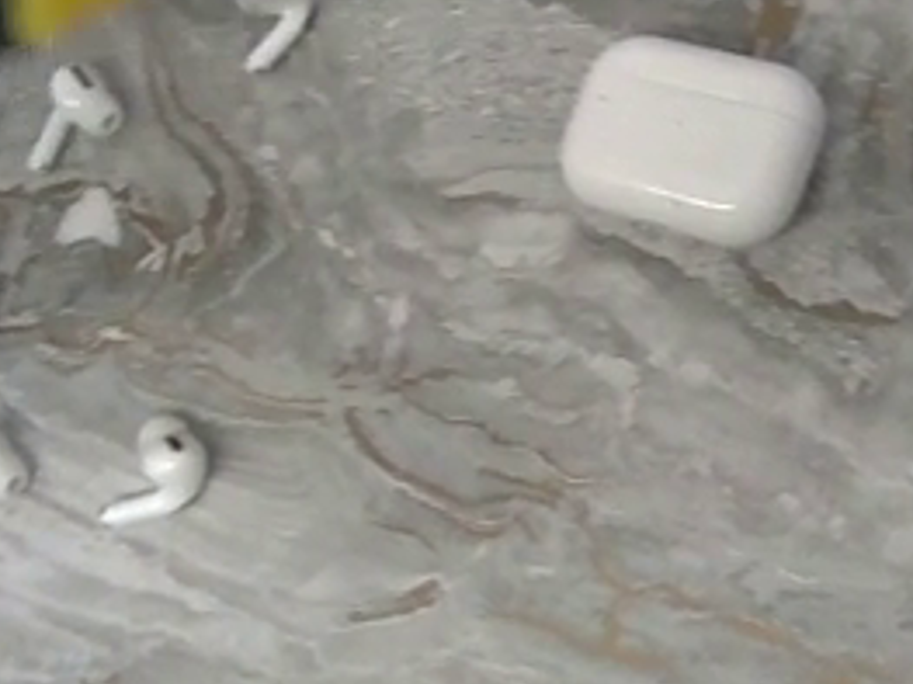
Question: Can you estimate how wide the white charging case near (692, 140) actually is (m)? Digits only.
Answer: 0.058

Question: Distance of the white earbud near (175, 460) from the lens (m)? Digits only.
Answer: 0.334

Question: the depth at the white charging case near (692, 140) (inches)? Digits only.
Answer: 12.2

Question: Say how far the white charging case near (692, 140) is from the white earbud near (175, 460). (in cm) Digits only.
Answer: 14.9

